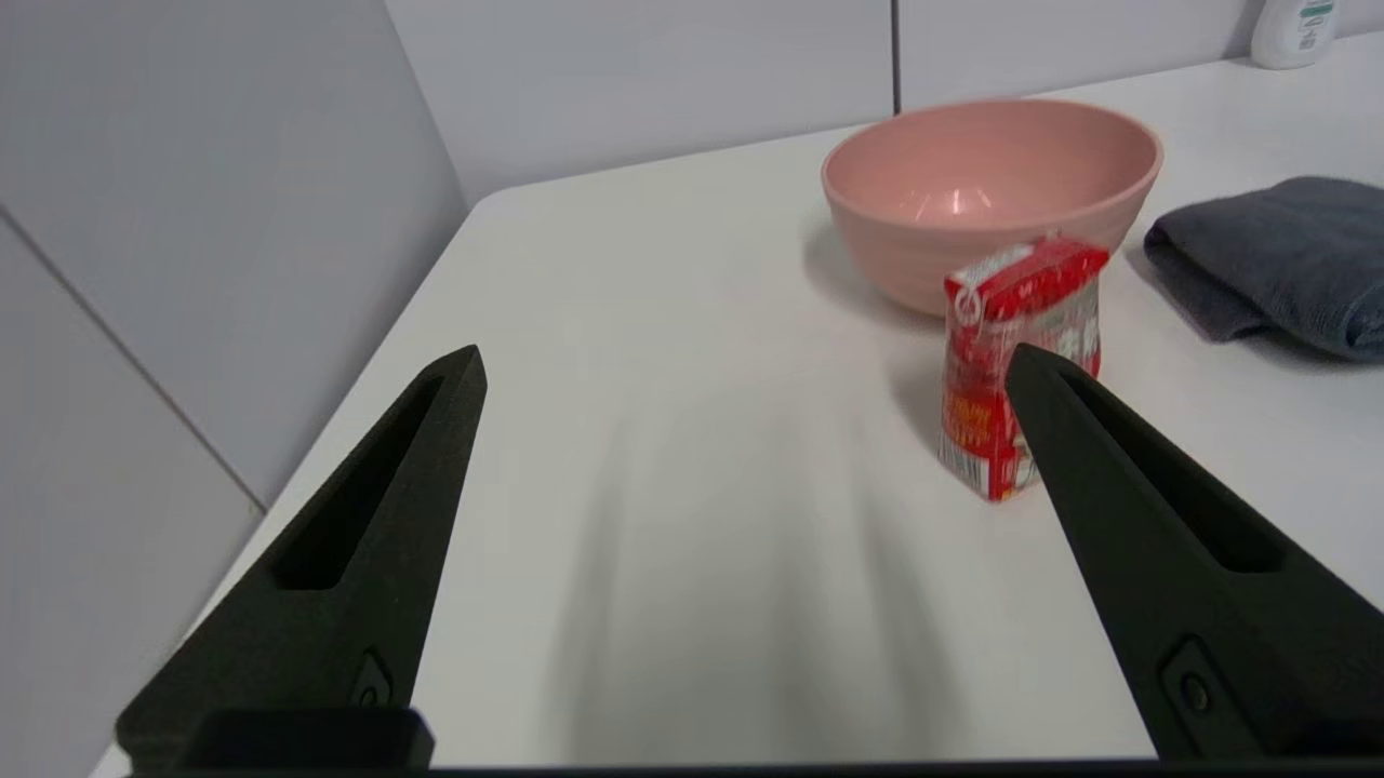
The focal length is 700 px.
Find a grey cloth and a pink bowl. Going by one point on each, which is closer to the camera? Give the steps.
Grey cloth: pixel (1266, 257), depth ≈ 28.9 cm
Pink bowl: pixel (968, 176), depth ≈ 39.7 cm
Depths: 28.9 < 39.7
Answer: grey cloth
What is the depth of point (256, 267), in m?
0.380
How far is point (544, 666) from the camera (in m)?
0.248
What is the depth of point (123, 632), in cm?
28.3
